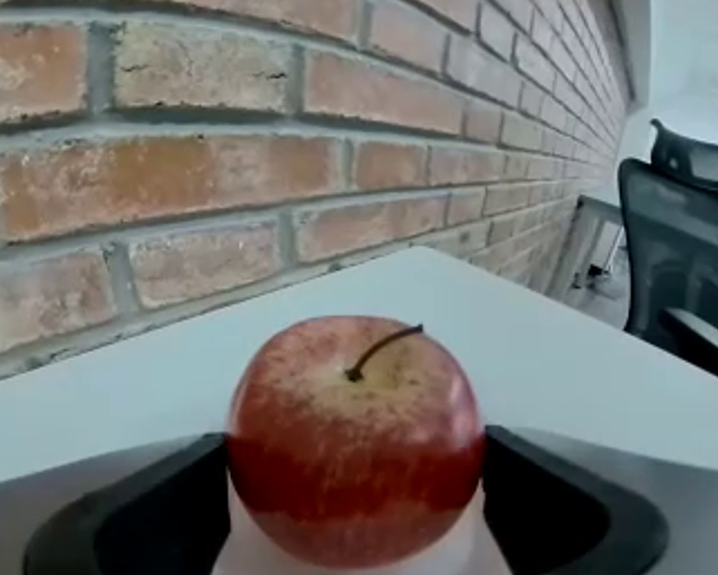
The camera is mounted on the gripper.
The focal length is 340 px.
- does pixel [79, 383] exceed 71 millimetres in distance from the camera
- Yes
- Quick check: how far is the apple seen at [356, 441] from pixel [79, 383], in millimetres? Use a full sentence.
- A straight line from the apple seen at [356, 441] to pixel [79, 383] would be 164 millimetres long.
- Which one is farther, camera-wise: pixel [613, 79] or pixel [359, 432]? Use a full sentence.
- Out of pixel [613, 79] and pixel [359, 432], the one further from the camera is pixel [613, 79].
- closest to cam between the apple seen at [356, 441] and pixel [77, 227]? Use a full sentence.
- Between the apple seen at [356, 441] and pixel [77, 227], the lens is nearest to the apple seen at [356, 441].
